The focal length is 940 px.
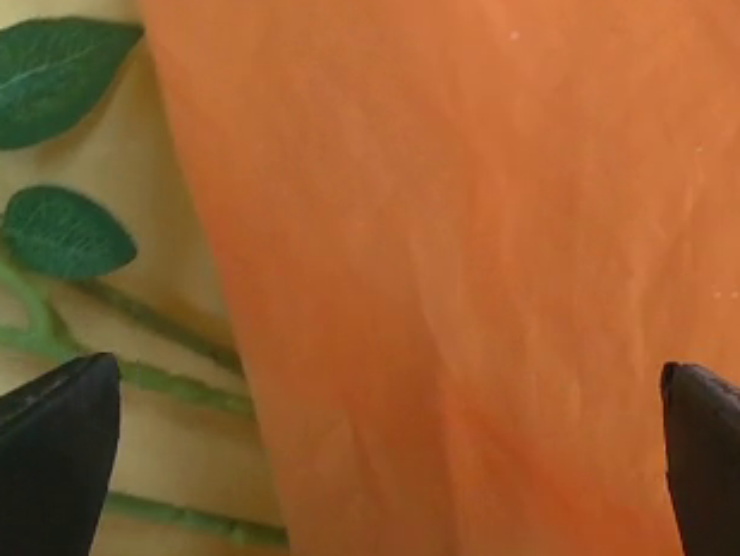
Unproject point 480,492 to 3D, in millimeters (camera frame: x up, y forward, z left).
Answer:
(-56, 248, -29)

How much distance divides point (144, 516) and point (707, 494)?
5.64 inches

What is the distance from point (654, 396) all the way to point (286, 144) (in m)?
0.128

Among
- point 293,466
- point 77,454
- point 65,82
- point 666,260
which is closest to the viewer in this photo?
point 77,454

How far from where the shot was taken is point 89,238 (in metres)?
0.208

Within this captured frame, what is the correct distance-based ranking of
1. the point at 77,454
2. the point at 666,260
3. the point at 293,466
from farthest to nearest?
the point at 666,260, the point at 293,466, the point at 77,454

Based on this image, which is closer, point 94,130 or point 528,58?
point 94,130

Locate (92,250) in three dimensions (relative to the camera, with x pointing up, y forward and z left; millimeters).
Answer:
(6, 209, 60)

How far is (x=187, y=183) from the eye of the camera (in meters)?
0.220

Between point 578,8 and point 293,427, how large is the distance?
13.6 cm

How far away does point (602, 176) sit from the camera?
25.8 centimetres

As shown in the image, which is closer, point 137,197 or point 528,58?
point 137,197

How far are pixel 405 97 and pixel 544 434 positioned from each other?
0.321 feet

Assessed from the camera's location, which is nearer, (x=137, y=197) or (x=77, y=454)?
(x=77, y=454)

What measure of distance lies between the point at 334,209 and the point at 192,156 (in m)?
0.036

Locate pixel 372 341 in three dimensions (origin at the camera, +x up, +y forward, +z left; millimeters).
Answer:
(-16, 235, -1)

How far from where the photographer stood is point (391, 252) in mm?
236

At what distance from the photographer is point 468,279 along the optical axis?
244 millimetres

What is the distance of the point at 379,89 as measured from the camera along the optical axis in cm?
23.1

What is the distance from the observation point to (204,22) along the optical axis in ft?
0.710

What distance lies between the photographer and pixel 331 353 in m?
0.232

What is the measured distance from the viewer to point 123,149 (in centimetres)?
21.8

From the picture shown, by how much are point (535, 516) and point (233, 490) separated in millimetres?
81
